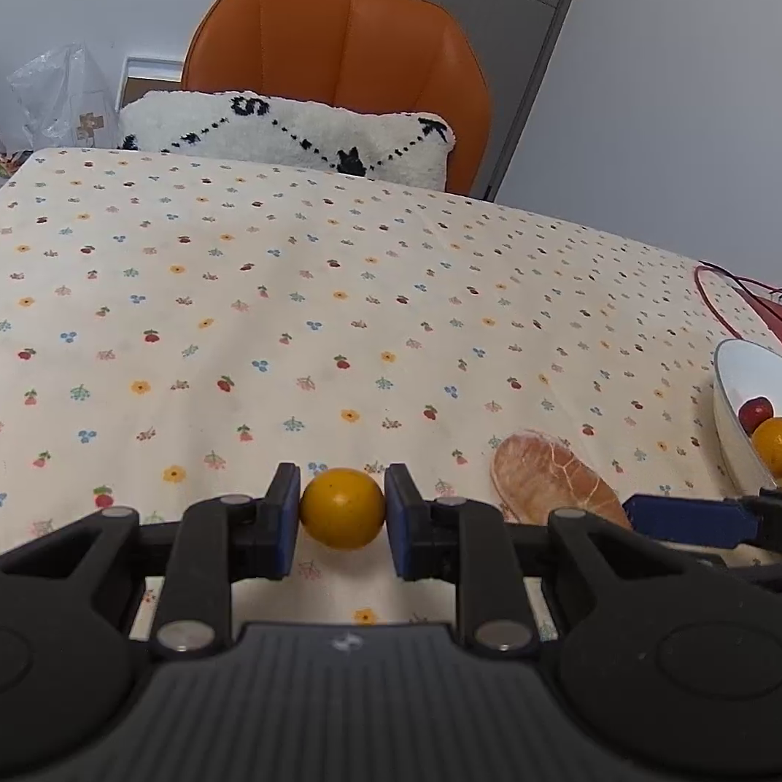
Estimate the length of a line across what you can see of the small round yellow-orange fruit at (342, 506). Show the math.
Actual size ≈ 2.2 cm
Endpoints: (342, 467), (342, 548)
Size in the image = 548 - 467 = 81 px
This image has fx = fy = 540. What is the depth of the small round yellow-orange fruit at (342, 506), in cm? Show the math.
Distance = focal length × actual size / size in the image = 540 × 2.2 / 81 = 14.7 cm
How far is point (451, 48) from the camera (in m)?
0.76
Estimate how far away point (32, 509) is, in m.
0.15
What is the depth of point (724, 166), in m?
0.98
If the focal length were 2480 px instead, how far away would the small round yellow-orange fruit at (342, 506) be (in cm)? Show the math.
Distance = focal length × actual size / size in the image = 2480 × 2.2 / 81 = 67.4 cm
